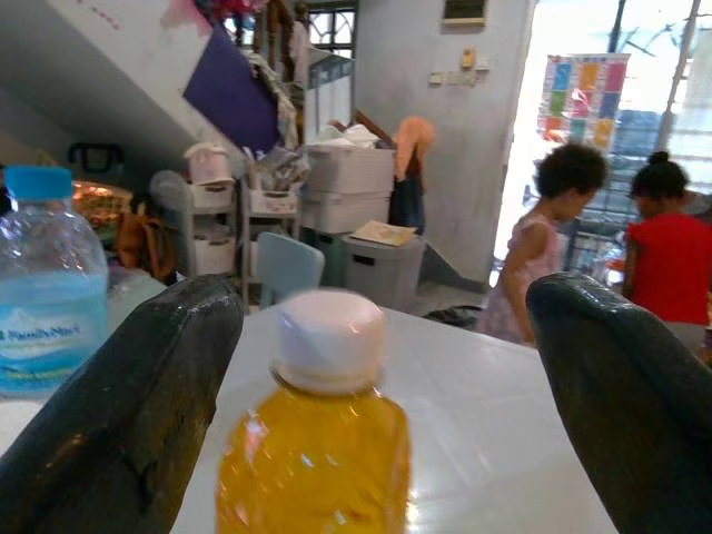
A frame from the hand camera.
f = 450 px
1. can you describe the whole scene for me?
a white table holds a bottle of orange-yellow liquid with a white cap, between two dark gripper fingers, and a clear bottle with a blue cap and blue label stands off to the left. behind it is a cluttered room with storage bins, a pale blue chair and a staircase. on the right, two people, one in pink and one in red, are near a bright window or doorway.
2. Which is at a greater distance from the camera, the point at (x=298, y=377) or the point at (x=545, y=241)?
point at (x=545, y=241)
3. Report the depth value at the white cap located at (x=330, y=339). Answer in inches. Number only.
4.2
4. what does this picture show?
a gripper's view of a bottle of orange-yellow liquid on a white table, with a cluttered living space and two people in the background.
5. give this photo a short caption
a gripper facing a bottle on a white table in a busy home.
